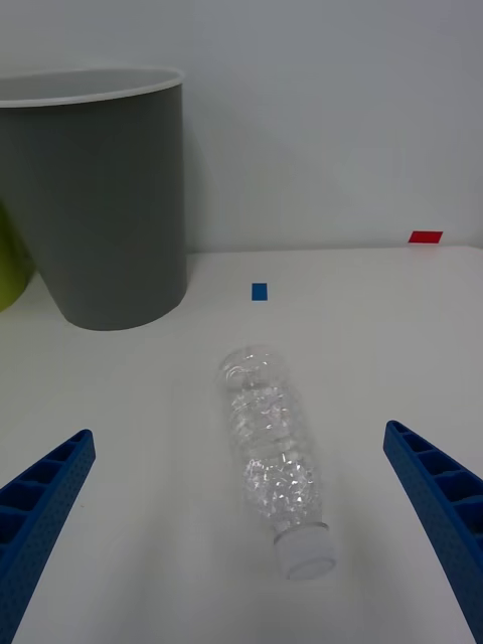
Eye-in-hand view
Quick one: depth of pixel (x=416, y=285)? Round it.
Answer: Pixel (x=416, y=285) sits about 19 inches away.
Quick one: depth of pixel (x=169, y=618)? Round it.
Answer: Pixel (x=169, y=618) sits about 9 inches away.
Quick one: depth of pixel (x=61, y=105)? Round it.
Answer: Pixel (x=61, y=105) sits about 11 inches away.
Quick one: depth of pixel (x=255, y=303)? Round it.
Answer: Pixel (x=255, y=303) sits about 19 inches away.
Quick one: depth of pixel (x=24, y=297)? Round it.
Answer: Pixel (x=24, y=297) sits about 20 inches away.
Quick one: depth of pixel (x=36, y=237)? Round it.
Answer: Pixel (x=36, y=237) sits about 14 inches away.
